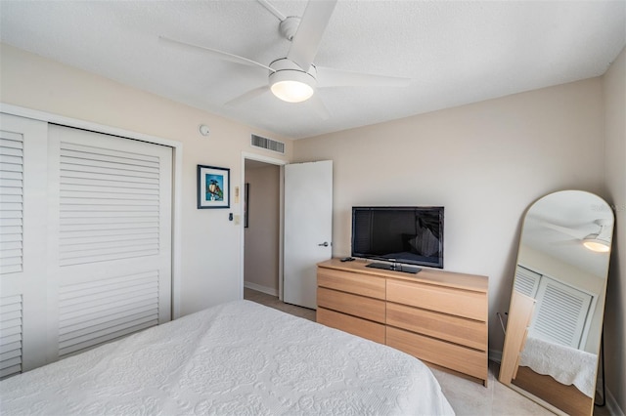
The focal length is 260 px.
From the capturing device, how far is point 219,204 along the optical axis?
2922 mm

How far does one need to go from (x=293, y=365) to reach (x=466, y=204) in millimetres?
2202

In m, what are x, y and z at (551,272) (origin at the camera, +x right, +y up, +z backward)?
(1.87, -0.51, -2.06)

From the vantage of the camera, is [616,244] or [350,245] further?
[350,245]

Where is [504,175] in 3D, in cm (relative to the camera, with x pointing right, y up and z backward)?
(174, 30, -238)

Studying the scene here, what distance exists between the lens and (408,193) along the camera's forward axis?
9.52ft

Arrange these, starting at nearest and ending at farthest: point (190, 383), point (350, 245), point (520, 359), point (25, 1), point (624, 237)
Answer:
point (190, 383), point (25, 1), point (624, 237), point (520, 359), point (350, 245)

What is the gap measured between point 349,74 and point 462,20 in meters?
0.68

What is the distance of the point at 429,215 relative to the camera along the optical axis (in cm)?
251

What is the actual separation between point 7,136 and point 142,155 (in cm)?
80

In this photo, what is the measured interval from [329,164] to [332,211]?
0.62 meters

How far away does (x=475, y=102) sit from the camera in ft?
8.24

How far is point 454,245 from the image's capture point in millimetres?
2617

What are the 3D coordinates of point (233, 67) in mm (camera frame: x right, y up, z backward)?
(-594, 1045, -1947)

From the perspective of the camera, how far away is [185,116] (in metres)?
2.65

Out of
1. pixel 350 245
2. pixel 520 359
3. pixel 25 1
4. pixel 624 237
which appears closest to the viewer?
pixel 25 1

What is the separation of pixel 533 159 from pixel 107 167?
11.9 feet

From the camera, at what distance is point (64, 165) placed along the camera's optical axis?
1.97 metres

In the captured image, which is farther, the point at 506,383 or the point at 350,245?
the point at 350,245

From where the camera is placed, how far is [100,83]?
2.10 m

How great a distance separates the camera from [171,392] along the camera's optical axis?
109 cm

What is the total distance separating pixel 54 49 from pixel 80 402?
7.05 feet

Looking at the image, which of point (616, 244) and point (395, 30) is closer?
point (395, 30)
